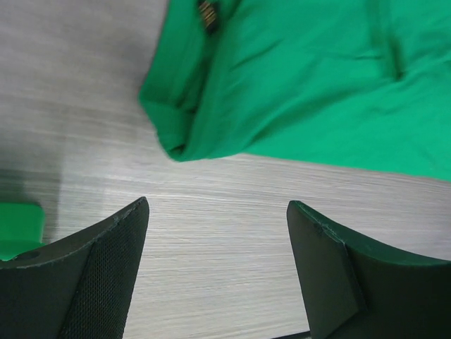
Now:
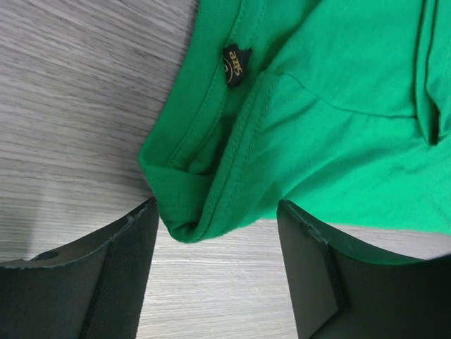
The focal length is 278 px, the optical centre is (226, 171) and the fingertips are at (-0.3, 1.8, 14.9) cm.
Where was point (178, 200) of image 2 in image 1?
[171, 129]
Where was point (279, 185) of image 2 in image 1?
[255, 119]
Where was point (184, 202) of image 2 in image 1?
[175, 130]
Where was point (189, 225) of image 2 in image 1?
[179, 148]
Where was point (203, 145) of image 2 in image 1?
[188, 88]
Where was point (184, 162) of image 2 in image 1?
[175, 101]
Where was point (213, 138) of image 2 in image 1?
[196, 81]
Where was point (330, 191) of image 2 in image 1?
[307, 128]
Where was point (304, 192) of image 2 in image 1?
[281, 127]
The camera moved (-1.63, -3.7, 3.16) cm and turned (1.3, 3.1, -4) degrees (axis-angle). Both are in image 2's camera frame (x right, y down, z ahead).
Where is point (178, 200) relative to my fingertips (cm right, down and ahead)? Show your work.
In image 1: (171, 129)
Lens distortion: small
With the camera's turn undone = (171, 129) rotated by (-1.3, -3.1, 4) degrees = (158, 131)
Parallax in y = 131 - 200 = -69 px
Pixels from centre = 131 - 171 = -40 px
Depth = (focal length · move down - pixels from centre · move ahead) / parallax = (278 · (-3.7) - (-40) · 3.16) / (-69) = (-1028.6 - (-126.4)) / (-69) = -902.2 / (-69) = 13.1 cm
Right of the camera = (x - centre x) · depth / focal length = (178 - 226) · 13.1 / 278 = -2.3 cm
Down from the camera = (y - centre y) · depth / focal length = (200 - 171) · 13.1 / 278 = 1.4 cm
Offset = (right, down, depth) - fingertips = (-2.3, 1.4, 13.1) - (-0.3, 1.8, 14.9) = (-2.0, -0.4, -1.8) cm
Would closing now pinch that exact spot? maybe
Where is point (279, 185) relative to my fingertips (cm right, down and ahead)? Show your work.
In image 1: (255, 119)
Lens distortion: small
With the camera's turn undone = (255, 119) rotated by (-1.3, -3.1, 4) degrees = (243, 127)
Parallax in y = 127 - 185 = -58 px
Pixels from centre = 127 - 171 = -44 px
Depth = (focal length · move down - pixels from centre · move ahead) / parallax = (278 · (-3.7) - (-44) · 3.16) / (-58) = (-1028.6 - (-139.04)) / (-58) = -889.56 / (-58) = 15.3 cm
Right of the camera = (x - centre x) · depth / focal length = (279 - 226) · 15.3 / 278 = 2.9 cm
Down from the camera = (y - centre y) · depth / focal length = (185 - 171) · 15.3 / 278 = 0.8 cm
Offset = (right, down, depth) - fingertips = (2.9, 0.8, 15.3) - (-0.3, 1.8, 14.9) = (3.2, -1.0, 0.4) cm
Would closing now pinch that exact spot? maybe
